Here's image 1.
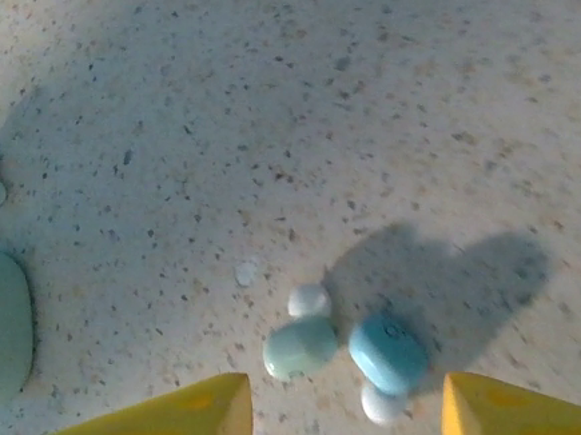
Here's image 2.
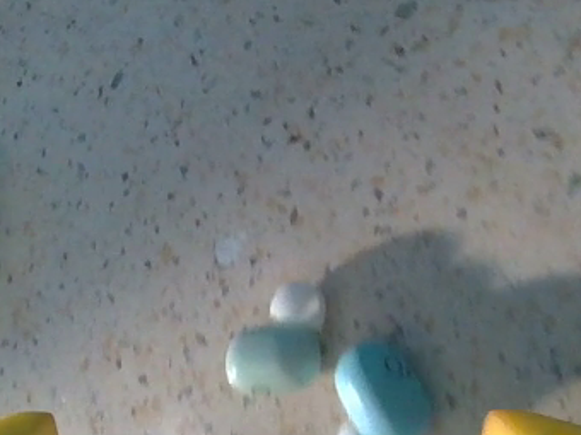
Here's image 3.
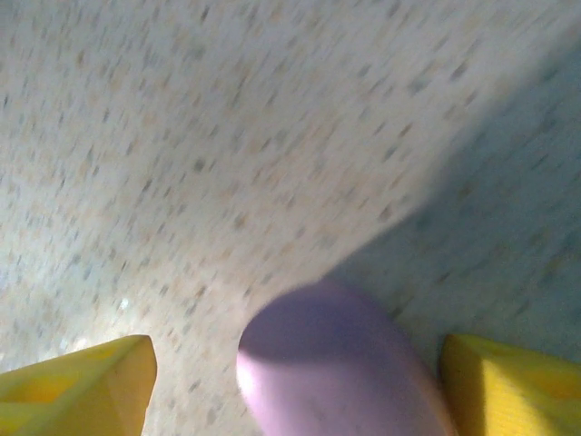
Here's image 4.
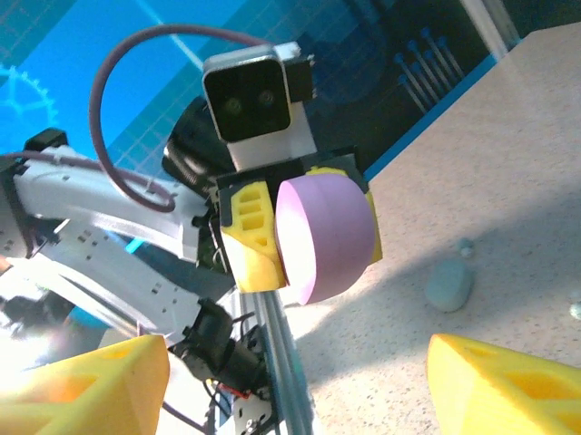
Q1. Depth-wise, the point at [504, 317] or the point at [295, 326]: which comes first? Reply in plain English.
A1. Of the point at [504, 317] and the point at [295, 326], the lower depth value goes to the point at [504, 317].

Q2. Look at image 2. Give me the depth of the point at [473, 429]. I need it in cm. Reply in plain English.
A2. The estimated depth of the point at [473, 429] from the camera is 13.6 centimetres.

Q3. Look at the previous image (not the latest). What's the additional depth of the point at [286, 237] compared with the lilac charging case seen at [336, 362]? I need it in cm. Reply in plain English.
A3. The point at [286, 237] is more remote from the camera than the lilac charging case seen at [336, 362] by 3.1 centimetres.

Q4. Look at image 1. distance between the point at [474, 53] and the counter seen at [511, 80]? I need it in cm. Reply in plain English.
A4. The actual distance between the point at [474, 53] and the counter seen at [511, 80] is close to 1.3 centimetres.

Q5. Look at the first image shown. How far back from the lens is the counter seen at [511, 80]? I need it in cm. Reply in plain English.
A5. The distance from the camera to the counter seen at [511, 80] comes out to 13.5 centimetres.

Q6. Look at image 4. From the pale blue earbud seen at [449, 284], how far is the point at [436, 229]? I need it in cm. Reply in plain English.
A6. Measured point to point, the pale blue earbud seen at [449, 284] and the point at [436, 229] are 12.7 centimetres apart.

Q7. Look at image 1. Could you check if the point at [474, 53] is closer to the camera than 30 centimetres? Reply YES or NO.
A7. YES

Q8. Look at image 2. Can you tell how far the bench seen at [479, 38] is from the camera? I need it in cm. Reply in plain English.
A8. Looking through the camera, the bench seen at [479, 38] is about 14.6 centimetres away.

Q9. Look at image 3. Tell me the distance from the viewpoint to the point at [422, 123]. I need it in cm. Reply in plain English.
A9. From the lens, the point at [422, 123] is about 9.3 centimetres away.

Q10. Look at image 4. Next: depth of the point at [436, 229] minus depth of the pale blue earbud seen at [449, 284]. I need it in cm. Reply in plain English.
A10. The front-to-back separation from the pale blue earbud seen at [449, 284] back to the point at [436, 229] is 11.0 centimetres.

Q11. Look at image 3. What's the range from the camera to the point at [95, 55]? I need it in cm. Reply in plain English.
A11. The distance from the camera to the point at [95, 55] is 13.2 centimetres.

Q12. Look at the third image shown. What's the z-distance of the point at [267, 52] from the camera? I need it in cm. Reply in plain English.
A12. The camera is separated from the point at [267, 52] by 10.7 centimetres.

